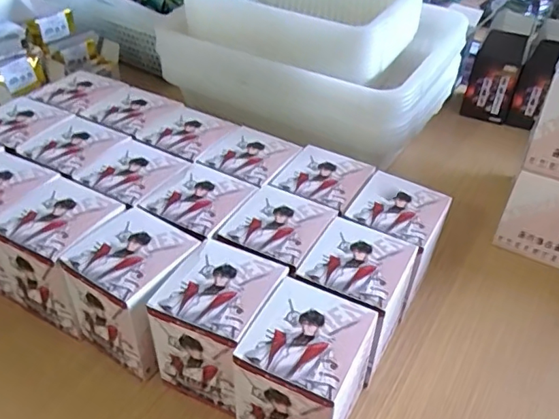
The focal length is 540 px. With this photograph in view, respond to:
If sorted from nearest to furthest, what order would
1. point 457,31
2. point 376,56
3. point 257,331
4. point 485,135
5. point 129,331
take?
point 257,331
point 129,331
point 376,56
point 457,31
point 485,135

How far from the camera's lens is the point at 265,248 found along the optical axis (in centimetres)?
46.7

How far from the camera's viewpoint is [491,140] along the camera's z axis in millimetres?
846

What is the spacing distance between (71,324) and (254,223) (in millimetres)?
196

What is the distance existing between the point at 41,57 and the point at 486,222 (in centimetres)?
64.0

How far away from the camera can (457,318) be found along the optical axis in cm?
55.5

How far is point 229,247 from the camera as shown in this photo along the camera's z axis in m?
0.467

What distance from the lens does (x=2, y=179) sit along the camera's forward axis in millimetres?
528

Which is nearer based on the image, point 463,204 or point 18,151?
point 18,151

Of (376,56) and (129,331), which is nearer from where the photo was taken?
(129,331)

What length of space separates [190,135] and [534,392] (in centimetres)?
43.2

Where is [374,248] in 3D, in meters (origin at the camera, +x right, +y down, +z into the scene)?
(0.083, 0.034, 0.468)

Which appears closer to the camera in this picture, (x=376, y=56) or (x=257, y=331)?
(x=257, y=331)

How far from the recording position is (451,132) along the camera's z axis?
2.846 ft

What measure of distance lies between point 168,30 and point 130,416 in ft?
1.543

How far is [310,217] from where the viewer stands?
0.499 m

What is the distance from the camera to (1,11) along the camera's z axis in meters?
0.873

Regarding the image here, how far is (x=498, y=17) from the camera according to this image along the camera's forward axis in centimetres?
87.3

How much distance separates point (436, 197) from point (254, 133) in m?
0.212

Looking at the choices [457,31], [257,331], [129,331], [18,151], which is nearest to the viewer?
[257,331]

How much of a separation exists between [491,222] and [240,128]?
335 millimetres

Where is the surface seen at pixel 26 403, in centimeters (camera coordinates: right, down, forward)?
(-21.5, 16.5, 46.4)

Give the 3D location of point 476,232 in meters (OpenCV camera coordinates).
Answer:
(0.244, 0.028, 0.657)
